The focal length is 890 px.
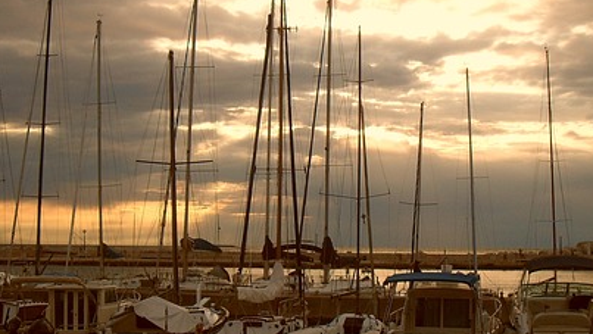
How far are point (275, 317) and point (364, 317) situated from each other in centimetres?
309

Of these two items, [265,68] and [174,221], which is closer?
[174,221]

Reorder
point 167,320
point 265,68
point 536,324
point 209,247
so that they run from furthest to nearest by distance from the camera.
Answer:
point 209,247, point 265,68, point 167,320, point 536,324

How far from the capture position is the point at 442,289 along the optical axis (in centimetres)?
2727

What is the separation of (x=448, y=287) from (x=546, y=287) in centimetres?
496

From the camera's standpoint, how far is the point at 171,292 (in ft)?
126

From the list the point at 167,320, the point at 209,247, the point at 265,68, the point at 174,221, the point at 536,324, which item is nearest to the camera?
the point at 536,324

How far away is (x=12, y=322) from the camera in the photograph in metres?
29.7

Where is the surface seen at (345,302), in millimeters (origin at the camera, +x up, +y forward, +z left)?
(-5883, 38681, -2113)

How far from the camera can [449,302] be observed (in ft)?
89.6

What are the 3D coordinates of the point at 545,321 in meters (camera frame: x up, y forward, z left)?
(-4.17, 23.72, -6.71)

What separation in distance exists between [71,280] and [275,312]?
1034 centimetres

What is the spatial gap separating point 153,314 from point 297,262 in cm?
728

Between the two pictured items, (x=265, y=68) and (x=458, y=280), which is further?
(x=265, y=68)

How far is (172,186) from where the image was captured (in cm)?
3399

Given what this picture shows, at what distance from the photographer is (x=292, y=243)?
160ft

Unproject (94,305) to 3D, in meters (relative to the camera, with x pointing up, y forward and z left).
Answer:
(-4.53, 29.65, 6.58)

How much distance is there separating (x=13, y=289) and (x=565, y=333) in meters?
22.1

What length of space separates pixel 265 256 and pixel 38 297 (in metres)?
10.4

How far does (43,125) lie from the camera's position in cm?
4335

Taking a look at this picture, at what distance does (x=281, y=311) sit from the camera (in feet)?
116

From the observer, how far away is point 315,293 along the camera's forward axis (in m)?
40.7

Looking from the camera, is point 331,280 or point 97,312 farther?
point 331,280
